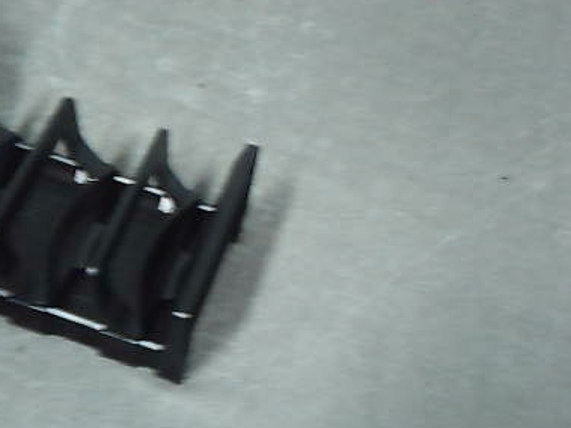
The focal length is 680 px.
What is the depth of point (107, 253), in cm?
33.6
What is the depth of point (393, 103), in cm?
50.5
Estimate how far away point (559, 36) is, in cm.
55.7
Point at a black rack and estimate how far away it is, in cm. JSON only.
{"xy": [39, 234], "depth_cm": 40.4}
